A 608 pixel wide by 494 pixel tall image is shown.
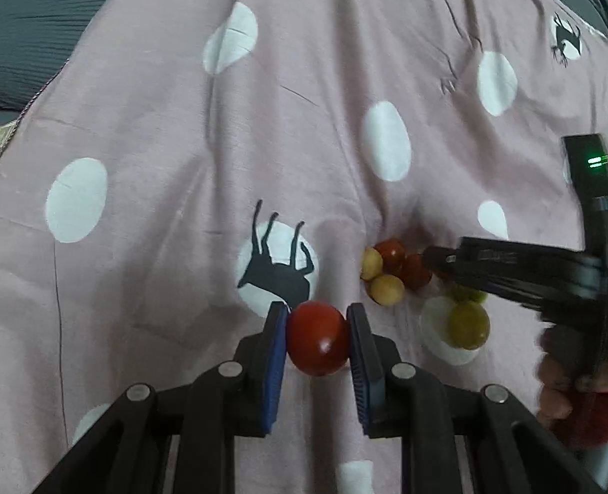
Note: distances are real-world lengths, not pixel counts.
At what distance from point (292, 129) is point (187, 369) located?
0.614ft

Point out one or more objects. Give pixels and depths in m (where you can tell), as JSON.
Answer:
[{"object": "grey sofa", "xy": [45, 8]}, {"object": "red tomato", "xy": [318, 338], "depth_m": 0.109}, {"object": "pink spotted blanket", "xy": [220, 158], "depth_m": 0.203}]

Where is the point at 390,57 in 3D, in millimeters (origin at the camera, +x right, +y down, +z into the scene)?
(81, -180, 243)

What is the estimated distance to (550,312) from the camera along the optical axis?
112 mm

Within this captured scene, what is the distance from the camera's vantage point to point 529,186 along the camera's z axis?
32.2 cm

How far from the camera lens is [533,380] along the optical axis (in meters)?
0.216

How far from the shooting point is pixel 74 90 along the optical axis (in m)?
0.188

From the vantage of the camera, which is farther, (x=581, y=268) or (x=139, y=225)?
(x=139, y=225)

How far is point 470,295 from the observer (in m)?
0.247

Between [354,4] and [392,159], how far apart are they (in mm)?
154

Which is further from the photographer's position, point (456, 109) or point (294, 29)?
point (456, 109)

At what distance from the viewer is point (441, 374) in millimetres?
210

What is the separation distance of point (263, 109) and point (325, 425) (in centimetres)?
21.6

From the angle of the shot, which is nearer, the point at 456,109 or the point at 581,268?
the point at 581,268

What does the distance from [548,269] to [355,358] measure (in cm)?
9.1

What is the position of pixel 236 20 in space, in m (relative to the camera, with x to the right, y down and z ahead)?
(-0.057, -0.178, 0.190)

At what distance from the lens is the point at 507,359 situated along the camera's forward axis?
0.748 feet

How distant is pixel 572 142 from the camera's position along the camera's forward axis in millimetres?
113
